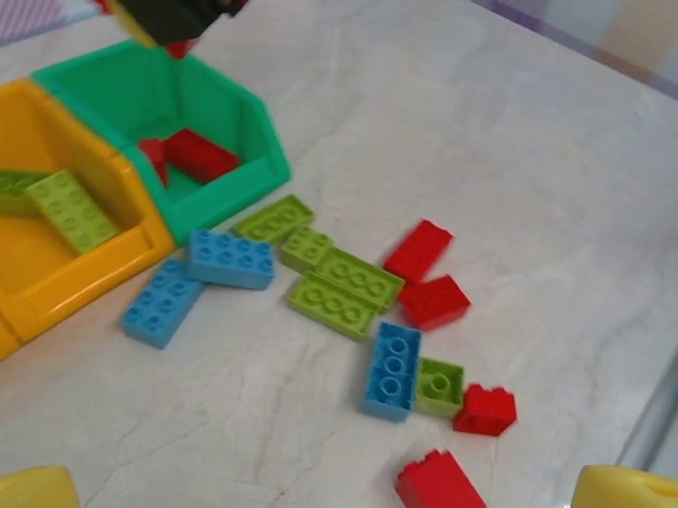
Input: To start with the rightmost of the two items in the image, which should the arm pick up, the lime green brick at [62, 199] or the small blue lego at [396, 353]? Return JSON.
Output: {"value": "the small blue lego"}
Input: Cropping in from just one edge, from which edge, bottom or top, would the small blue lego at [396, 353] survive longer than the lime green brick at [62, 199]? Return JSON.
Output: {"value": "top"}
Input: Which way could the lime green brick at [62, 199] slide in the image and risk hitting the small blue lego at [396, 353], left or right? Return JSON.
Output: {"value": "right"}
Input: If this photo were flipped upside down, would the small blue lego at [396, 353] appear below the lime green brick at [62, 199]? Return JSON.
Output: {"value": "no"}
